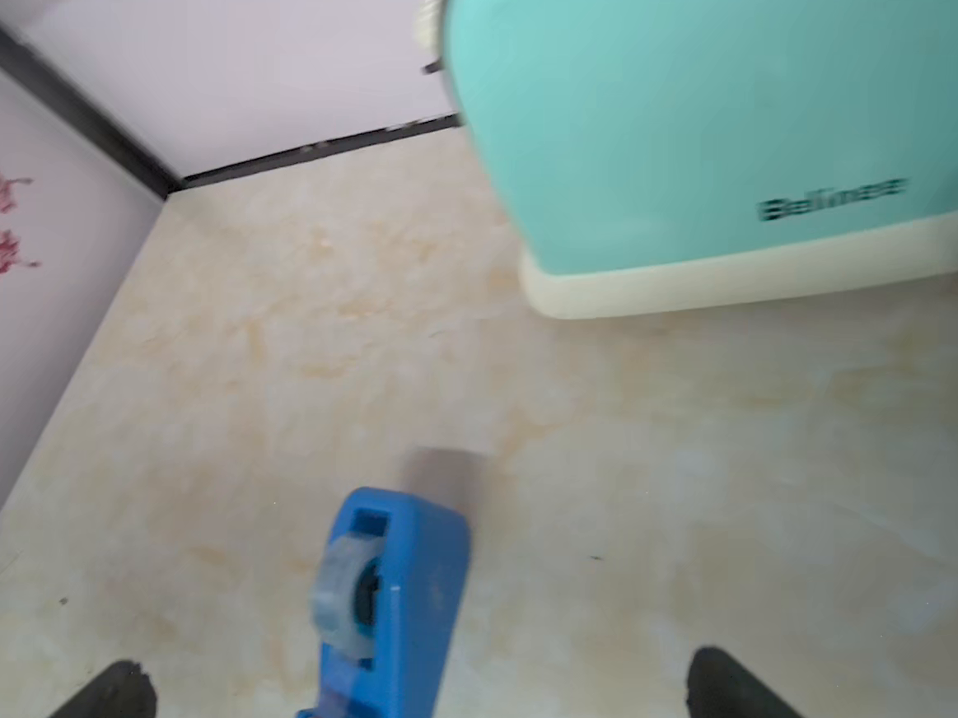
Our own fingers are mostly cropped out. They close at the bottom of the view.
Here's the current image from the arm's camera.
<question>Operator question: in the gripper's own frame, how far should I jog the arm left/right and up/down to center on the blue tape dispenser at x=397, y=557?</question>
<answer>Left 1.2 centimetres, then down 9.8 centimetres</answer>
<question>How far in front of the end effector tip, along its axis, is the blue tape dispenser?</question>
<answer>13.1 centimetres</answer>
